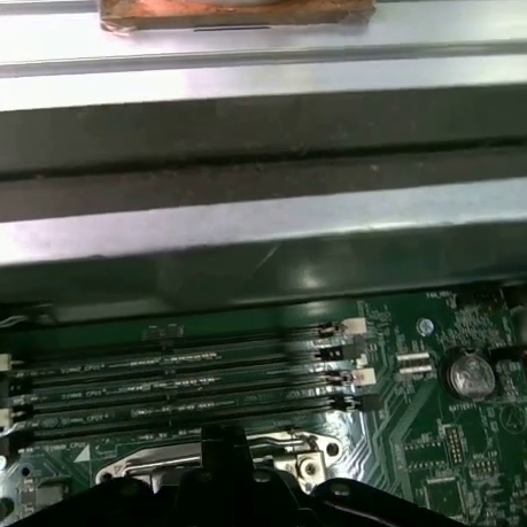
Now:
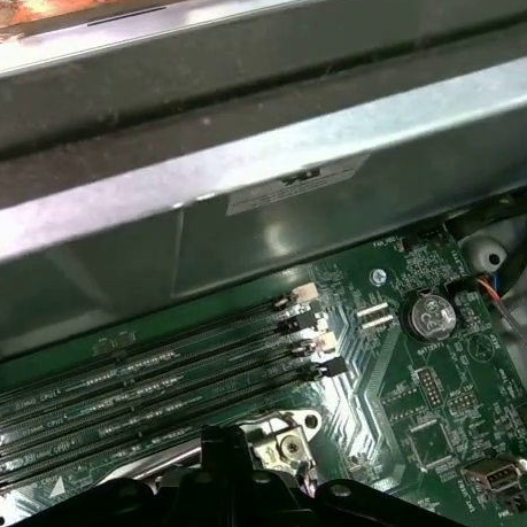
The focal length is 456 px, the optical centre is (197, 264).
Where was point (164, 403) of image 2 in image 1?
[198, 399]
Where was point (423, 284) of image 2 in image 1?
[467, 343]
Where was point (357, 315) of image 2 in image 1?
[397, 358]
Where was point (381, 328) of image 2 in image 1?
[418, 377]
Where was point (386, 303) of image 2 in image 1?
[427, 354]
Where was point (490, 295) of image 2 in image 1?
out of view
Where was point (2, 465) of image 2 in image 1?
[39, 421]
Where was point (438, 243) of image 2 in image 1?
[490, 307]
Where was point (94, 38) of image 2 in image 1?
[196, 45]
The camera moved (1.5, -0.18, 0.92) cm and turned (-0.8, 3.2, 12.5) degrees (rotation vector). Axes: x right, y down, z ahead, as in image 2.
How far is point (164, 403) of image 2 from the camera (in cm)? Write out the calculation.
In image 1: (198, 399)
Lens distortion: small
Corrected for the turn = (198, 399) rotated by (0.8, -3.2, -12.5) degrees = (201, 391)
Parallax in x = 201 - 164 = 37 px
Pixels from centre = 201 - 197 = 4 px
Depth = (focal length × move right - pixels from centre × move ahead) / parallax = (456 × 1.5 - 4 × 0.92) / 37 = (684 - 3.68) / 37 = 680.32 / 37 = 18.4 cm
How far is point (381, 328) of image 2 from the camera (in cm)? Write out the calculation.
In image 1: (418, 377)
Lens distortion: small
Corrected for the turn = (418, 377) rotated by (0.8, -3.2, -12.5) degrees = (405, 321)
Parallax in x = 405 - 381 = 24 px
Pixels from centre = 405 - 197 = 208 px
Depth = (focal length × move right - pixels from centre × move ahead) / parallax = (456 × 1.5 - 208 × 0.92) / 24 = (684 - 191.36) / 24 = 492.64 / 24 = 20.5 cm
